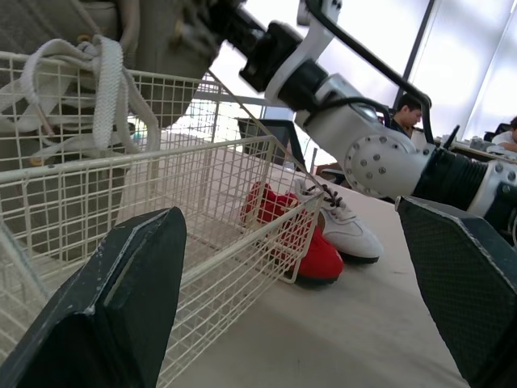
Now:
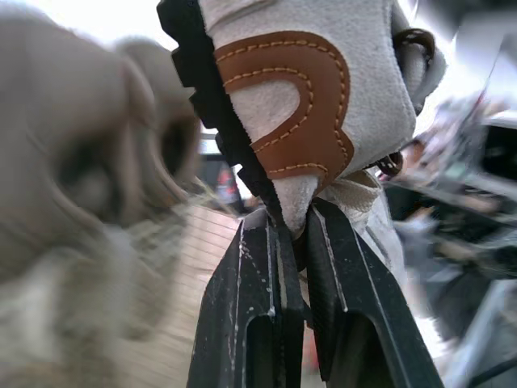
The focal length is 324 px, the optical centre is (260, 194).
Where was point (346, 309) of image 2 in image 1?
on the gripper
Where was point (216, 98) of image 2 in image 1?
moved
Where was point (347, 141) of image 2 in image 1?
moved
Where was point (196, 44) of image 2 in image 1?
moved
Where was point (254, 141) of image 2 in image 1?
moved
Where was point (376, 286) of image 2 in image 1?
on the gripper
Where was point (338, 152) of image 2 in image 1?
moved
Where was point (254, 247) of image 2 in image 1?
on the gripper
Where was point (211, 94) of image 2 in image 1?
moved
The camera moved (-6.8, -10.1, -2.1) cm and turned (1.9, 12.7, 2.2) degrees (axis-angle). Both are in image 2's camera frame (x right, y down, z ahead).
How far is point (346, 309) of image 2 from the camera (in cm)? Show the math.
Same point in image 1: it moves with the camera, so can't triangulate
Depth by eye: about 5.9 cm
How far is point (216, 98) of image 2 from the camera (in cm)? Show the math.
Same point in image 1: it moved, so can't triangulate
Depth by eye: about 7.6 cm
